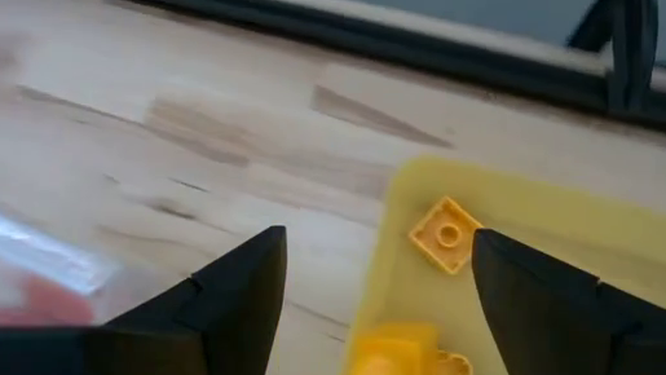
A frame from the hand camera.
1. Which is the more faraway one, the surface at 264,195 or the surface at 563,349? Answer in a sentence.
Of the two, the surface at 264,195 and the surface at 563,349, the farther is the surface at 264,195.
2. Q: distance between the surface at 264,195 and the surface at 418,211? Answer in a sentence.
The surface at 264,195 and the surface at 418,211 sit about 0.101 m from each other.
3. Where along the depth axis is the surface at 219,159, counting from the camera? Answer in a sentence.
From the look of it, the surface at 219,159 is 0.293 m from the camera.
